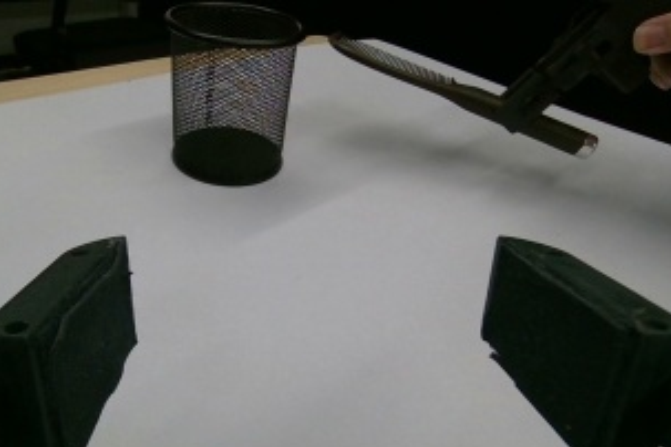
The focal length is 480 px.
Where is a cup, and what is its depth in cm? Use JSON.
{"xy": [235, 144], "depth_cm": 32.1}
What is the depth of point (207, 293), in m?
0.257
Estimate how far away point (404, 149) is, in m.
0.422
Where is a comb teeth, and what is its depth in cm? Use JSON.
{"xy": [417, 71], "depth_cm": 37.1}
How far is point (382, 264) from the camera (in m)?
0.294
